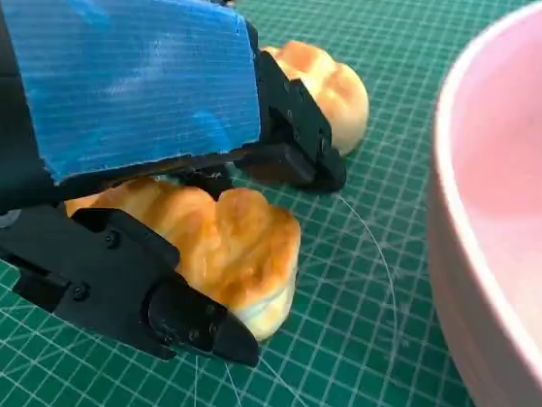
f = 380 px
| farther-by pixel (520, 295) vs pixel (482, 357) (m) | 0.08 |
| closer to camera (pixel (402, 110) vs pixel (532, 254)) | pixel (532, 254) |
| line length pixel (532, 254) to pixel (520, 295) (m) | 0.02 |
